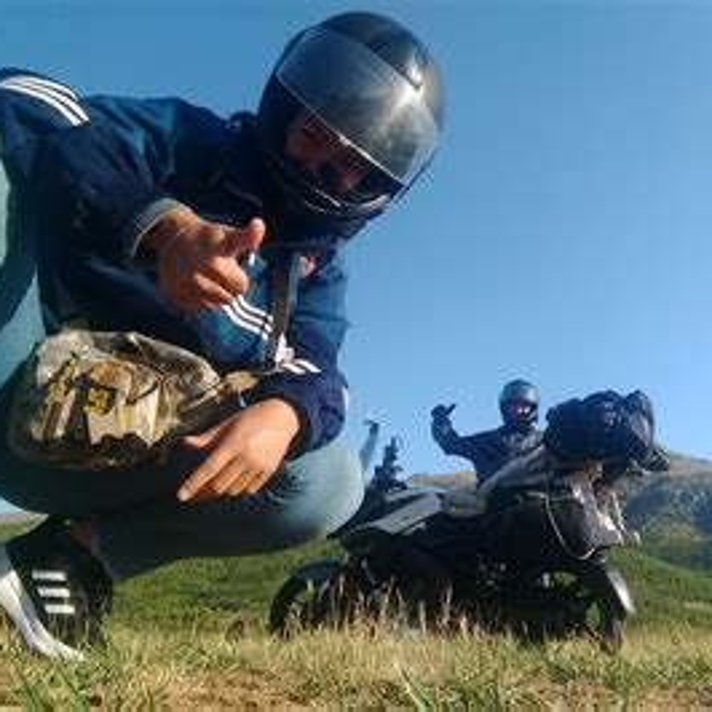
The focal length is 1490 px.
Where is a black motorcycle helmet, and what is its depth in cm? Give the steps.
Location: (357, 111)
Edge pixels: (314, 228), (386, 17)
Size in the image = √((386 − 314)² + (228 − 17)²) = 223 px
Real size ≈ 26.8 cm
Depth = focal length × real size / size in the image = 1490 × 26.8 / 223 = 179.1 cm
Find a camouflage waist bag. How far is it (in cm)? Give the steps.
Location: (111, 400)
Edge pixels: (12, 413), (255, 378)
Size in the image = √((255 − 12)² + (413 − 378)²) = 246 px
Real size ≈ 27.5 cm
Depth = focal length × real size / size in the image = 1490 × 27.5 / 246 = 166.6 cm
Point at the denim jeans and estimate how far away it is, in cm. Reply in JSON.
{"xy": [132, 491], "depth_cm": 183.3}
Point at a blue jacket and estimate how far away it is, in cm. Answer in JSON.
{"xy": [127, 196], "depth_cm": 161.6}
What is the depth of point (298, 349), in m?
1.804
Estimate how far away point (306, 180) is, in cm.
177.2
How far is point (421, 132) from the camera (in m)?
1.802
